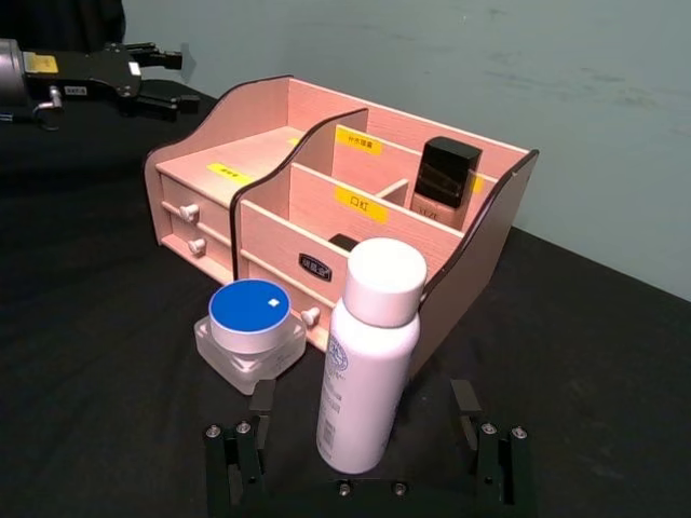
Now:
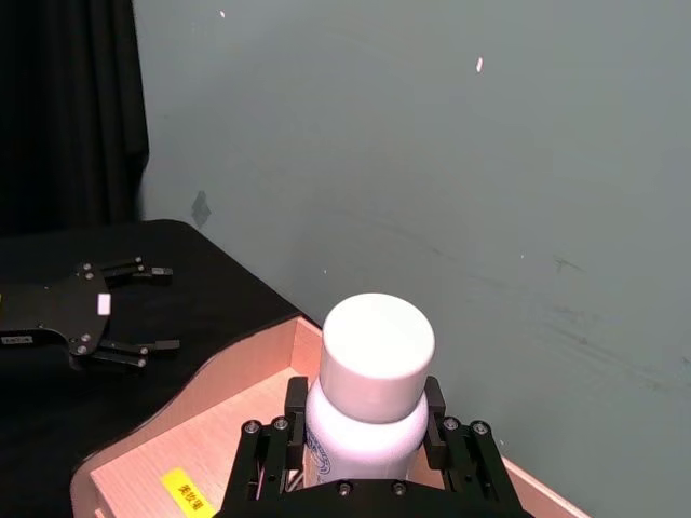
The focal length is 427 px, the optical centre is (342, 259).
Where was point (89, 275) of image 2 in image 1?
[117, 50]
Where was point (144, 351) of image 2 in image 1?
[173, 100]
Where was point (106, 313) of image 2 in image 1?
[138, 74]
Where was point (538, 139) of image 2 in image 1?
out of view
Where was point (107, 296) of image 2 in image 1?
[135, 63]
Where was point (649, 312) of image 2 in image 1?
[557, 35]
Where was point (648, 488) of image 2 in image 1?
[560, 182]
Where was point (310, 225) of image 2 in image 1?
[289, 45]
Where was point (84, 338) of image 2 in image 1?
[127, 87]
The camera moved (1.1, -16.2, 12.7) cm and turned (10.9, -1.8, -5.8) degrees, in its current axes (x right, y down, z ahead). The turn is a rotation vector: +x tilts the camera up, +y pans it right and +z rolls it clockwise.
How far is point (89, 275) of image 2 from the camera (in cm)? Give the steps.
Same point in image 1: (117, 50)
Lens distortion: small
Corrected for the turn = (117, 50) rotated by (-10.9, 1.8, 5.8) degrees = (166, 127)
Disparity in y = 127 - 275 = -148 px
Pixels from centre = 127 - 259 = -132 px
Depth = (focal length * move down - pixels from centre * move ahead) / disparity = (427 * (-16.2) - (-132) * 12.7) / (-148) = (-6917.4 - (-1676.4)) / (-148) = -5241 / (-148) = 35.4 cm
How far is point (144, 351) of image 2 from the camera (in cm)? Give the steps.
Same point in image 1: (173, 100)
Lens distortion: small
Corrected for the turn = (173, 100) rotated by (-10.9, 1.8, 5.8) degrees = (209, 174)
Disparity in y = 174 - 351 = -177 px
Pixels from centre = 174 - 259 = -85 px
Depth = (focal length * move down - pixels from centre * move ahead) / disparity = (427 * (-16.2) - (-85) * 12.7) / (-177) = (-6917.4 - (-1079.5)) / (-177) = -5837.9 / (-177) = 33.0 cm
